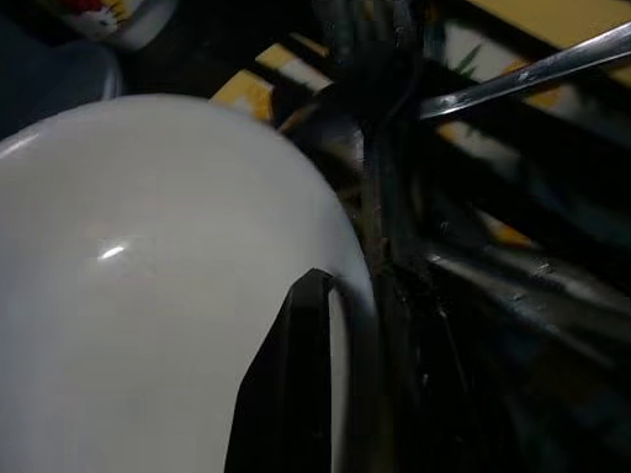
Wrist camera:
Looking through the camera, pixel (x=100, y=377) is about 14.9 cm away.
The camera sees pixel (x=247, y=387) at a depth of 7.6 cm.
The camera's distance to pixel (x=492, y=233) comes out to 12.3 cm.
